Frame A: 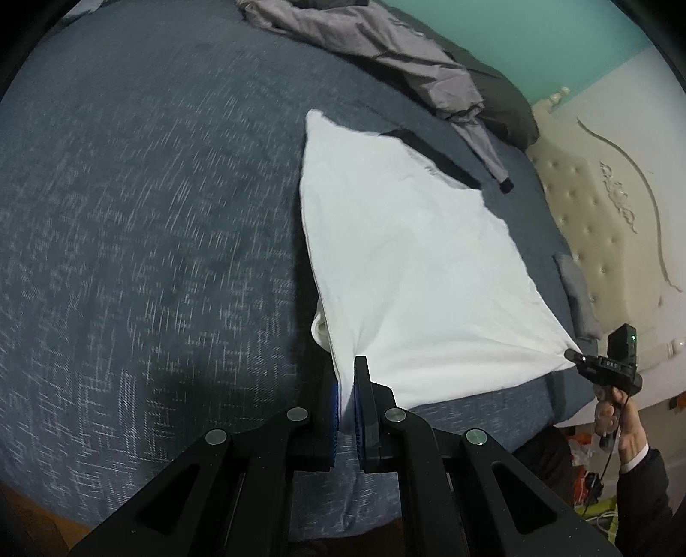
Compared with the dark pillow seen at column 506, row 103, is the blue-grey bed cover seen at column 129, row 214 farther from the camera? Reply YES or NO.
NO.
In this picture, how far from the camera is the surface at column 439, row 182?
376 mm.
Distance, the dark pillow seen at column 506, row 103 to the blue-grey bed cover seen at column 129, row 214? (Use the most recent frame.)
1340 mm.
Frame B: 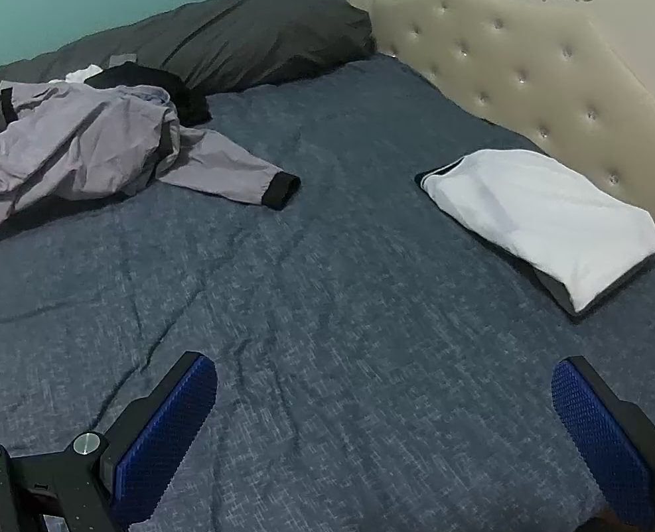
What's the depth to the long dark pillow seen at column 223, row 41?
945 mm.
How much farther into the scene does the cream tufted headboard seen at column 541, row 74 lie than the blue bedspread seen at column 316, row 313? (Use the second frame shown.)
188 mm.
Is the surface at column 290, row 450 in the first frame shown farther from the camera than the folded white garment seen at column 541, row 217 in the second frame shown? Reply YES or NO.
NO.
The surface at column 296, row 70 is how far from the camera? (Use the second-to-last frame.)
321 mm.
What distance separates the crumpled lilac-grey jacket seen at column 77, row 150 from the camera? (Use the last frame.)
622 mm.
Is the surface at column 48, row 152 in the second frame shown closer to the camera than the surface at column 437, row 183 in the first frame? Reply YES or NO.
NO.
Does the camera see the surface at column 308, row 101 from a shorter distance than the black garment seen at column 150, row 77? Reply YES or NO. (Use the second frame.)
NO.
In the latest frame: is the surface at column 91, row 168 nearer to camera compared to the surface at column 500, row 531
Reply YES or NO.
NO.
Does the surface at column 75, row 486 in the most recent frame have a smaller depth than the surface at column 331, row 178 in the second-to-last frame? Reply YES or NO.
YES.
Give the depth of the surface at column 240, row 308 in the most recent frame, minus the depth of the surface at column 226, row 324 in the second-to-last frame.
373 mm.
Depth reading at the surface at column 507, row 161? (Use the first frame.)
823 mm.
